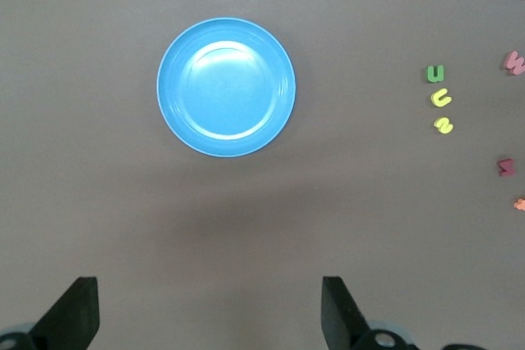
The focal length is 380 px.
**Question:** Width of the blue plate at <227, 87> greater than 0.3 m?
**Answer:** nope

